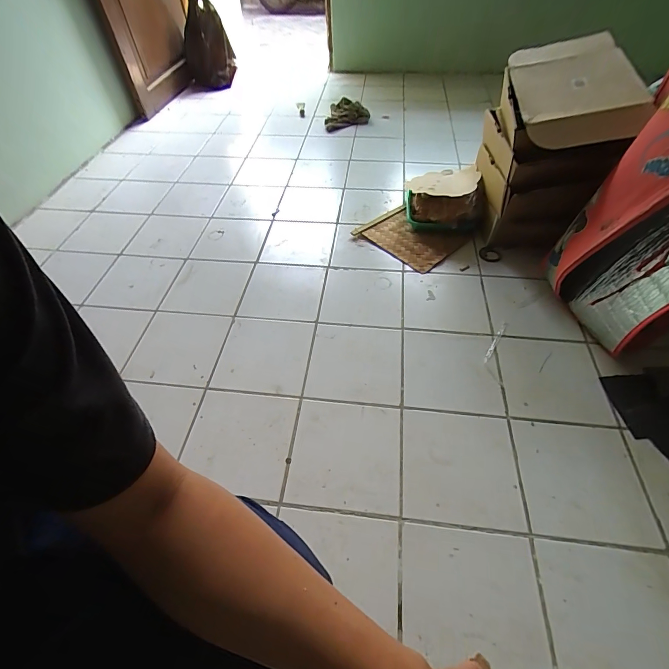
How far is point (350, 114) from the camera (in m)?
1.56
